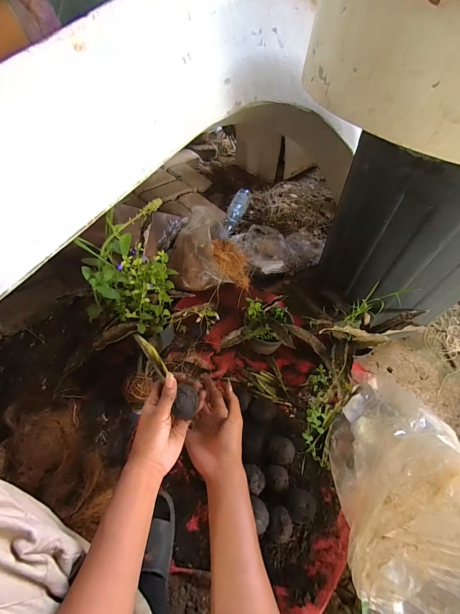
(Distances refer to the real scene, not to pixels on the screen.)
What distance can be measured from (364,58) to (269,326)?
1.686 ft

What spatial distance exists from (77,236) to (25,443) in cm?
40.3

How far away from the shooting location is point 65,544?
0.300 meters

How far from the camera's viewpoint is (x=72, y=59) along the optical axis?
50.4 centimetres

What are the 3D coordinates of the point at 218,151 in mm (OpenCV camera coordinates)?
(-61, -802, 1489)

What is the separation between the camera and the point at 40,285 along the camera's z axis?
86.7 cm

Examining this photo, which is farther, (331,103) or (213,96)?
(213,96)

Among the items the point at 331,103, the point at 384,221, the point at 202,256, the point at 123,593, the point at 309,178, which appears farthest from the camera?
the point at 309,178

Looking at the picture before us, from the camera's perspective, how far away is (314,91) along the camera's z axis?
1.772ft

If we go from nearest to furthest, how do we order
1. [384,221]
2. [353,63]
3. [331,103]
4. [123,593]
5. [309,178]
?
[123,593] < [353,63] < [331,103] < [384,221] < [309,178]

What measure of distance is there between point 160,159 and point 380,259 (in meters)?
0.549

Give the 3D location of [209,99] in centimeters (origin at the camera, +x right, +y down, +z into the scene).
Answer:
(-4.8, -47.4, 65.8)

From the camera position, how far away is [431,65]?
0.369 m

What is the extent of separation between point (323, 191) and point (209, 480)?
4.650ft

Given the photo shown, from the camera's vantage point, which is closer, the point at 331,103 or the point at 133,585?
the point at 133,585

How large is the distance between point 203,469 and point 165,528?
0.256 meters

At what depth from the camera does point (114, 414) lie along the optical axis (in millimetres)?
704

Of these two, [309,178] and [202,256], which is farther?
[309,178]

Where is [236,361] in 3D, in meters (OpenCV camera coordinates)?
(0.018, 0.153, 0.804)

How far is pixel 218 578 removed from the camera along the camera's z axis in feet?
1.030

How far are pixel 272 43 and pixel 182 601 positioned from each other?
1225mm

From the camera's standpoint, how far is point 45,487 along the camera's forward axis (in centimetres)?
51.0

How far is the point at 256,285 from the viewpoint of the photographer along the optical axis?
3.288 feet
